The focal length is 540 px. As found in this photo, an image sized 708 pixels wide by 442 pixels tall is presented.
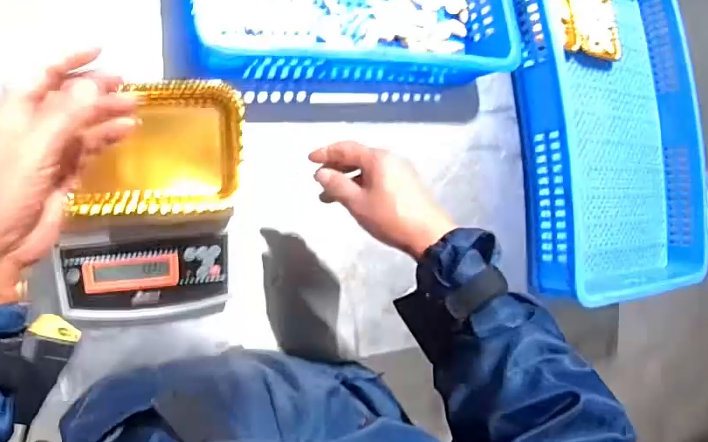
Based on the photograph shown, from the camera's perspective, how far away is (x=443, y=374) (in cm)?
42.7

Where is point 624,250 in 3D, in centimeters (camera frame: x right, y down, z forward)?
(48.8, 4.1, 86.9)

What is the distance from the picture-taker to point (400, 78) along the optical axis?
27.16 inches

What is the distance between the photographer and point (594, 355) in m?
1.917

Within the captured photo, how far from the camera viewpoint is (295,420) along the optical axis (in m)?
0.365

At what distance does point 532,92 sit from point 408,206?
1.422 feet

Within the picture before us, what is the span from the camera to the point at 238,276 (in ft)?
2.054

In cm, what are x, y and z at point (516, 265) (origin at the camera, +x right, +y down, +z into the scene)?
(24.1, 6.1, 76.3)

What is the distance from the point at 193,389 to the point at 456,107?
1.754ft

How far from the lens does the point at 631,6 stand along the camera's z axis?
2.984 feet

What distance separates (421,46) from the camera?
2.283 feet

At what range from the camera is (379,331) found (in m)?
0.680

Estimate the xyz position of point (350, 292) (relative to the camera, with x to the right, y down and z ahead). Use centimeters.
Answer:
(-0.4, 8.9, 67.3)

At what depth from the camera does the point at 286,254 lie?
0.632 meters
